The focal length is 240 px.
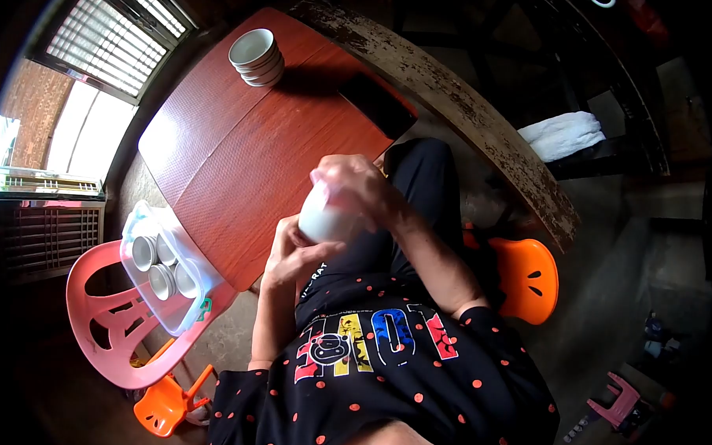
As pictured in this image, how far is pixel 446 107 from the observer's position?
0.51 metres

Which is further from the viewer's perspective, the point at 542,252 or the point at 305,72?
the point at 542,252

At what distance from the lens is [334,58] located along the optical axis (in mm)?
474

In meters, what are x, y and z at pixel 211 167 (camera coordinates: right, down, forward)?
(-0.346, -0.134, 0.496)

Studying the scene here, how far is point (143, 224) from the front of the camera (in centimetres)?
49.2

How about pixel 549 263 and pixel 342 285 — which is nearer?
pixel 342 285

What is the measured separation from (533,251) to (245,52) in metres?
0.90

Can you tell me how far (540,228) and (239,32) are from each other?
103.9 cm

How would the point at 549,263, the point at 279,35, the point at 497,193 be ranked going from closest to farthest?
the point at 279,35 < the point at 549,263 < the point at 497,193

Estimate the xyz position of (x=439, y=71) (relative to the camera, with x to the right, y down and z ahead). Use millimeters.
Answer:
(214, -386, 505)

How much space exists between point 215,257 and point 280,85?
17.08 inches

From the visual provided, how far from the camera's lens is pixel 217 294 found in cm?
57.1

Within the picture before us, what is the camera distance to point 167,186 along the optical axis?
1.638 feet

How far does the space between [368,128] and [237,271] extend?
43.0 centimetres

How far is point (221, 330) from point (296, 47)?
1.32 m

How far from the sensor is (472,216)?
1076mm

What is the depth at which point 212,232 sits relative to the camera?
19.78 inches

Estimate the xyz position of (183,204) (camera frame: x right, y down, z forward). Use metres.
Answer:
(-0.439, -0.046, 0.501)

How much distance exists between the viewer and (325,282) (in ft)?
1.65

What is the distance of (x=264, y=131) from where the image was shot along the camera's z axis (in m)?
0.49

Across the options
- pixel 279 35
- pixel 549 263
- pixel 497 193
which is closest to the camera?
pixel 279 35

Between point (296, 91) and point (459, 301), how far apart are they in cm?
53.5

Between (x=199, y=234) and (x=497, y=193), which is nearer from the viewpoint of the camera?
(x=199, y=234)
